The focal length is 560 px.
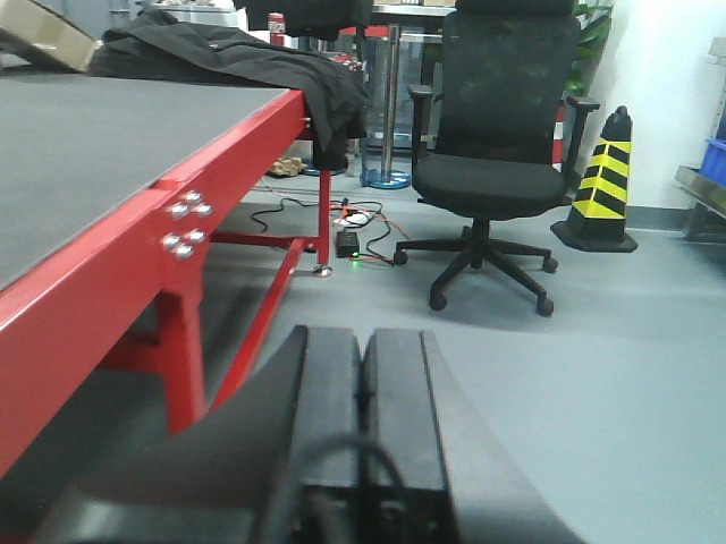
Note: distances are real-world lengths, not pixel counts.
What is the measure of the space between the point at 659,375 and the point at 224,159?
1.457m

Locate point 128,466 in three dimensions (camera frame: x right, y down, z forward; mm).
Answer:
(-29, 28, 71)

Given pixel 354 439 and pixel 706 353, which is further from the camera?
pixel 706 353

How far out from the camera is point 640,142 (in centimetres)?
258.2

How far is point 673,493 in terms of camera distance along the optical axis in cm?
122.7

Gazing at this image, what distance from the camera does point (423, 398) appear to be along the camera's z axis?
9.5cm

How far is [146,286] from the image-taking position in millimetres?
550

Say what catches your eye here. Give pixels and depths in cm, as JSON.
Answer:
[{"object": "red table", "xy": [216, 192], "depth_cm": 74.7}]

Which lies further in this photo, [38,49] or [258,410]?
[38,49]

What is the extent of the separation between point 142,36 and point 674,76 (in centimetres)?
221.0

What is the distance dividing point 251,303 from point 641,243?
1813 millimetres

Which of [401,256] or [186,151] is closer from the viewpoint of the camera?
[186,151]

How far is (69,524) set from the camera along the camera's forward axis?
0.187ft

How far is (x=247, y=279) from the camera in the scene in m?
2.070

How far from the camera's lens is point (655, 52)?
244.6cm

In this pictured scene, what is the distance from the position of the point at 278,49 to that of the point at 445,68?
836 mm

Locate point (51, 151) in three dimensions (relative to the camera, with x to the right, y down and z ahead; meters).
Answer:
(-0.389, -0.118, 0.722)

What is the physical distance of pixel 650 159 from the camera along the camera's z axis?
8.526 ft
